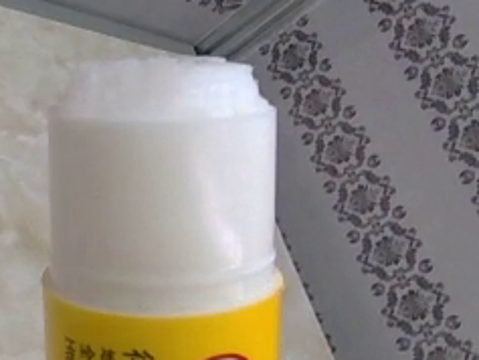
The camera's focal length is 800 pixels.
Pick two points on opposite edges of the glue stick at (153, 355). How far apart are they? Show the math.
Actual size: about 2.3 cm
Edges: (49, 355), (277, 355)
Size in the image = 277 - 49 = 228 px
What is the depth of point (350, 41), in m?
0.853
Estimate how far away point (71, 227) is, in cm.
7.6
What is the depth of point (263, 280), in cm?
7.8
